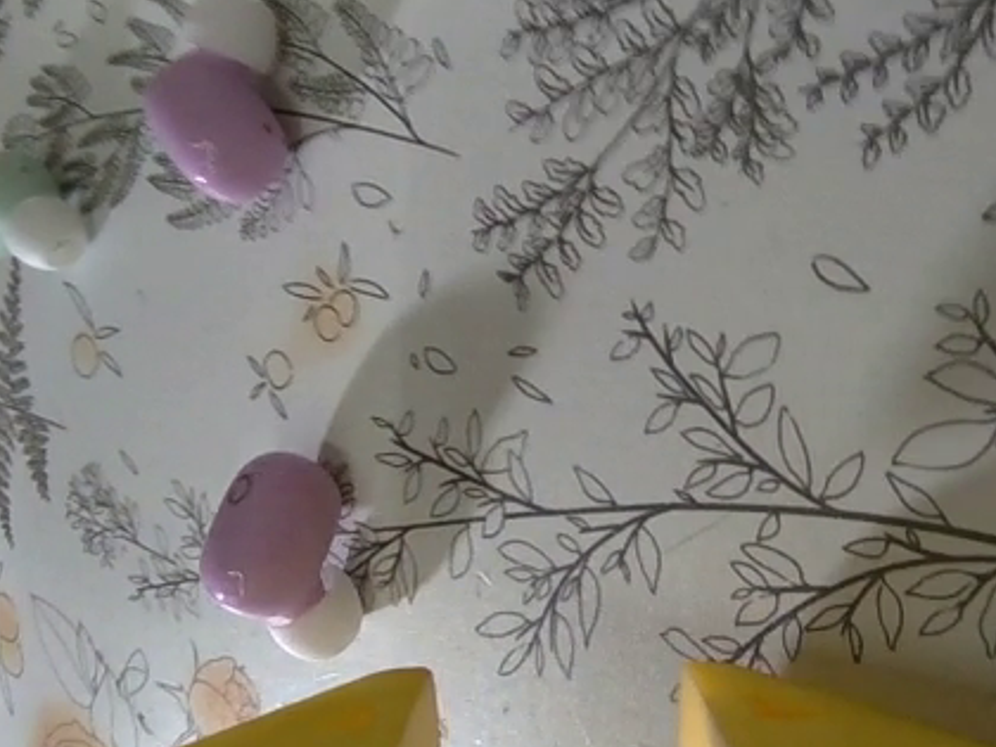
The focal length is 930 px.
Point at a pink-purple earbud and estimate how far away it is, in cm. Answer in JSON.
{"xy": [212, 117], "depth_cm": 11.7}
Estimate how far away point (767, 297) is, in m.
0.090
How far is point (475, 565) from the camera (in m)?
0.114
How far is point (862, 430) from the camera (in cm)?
8.6
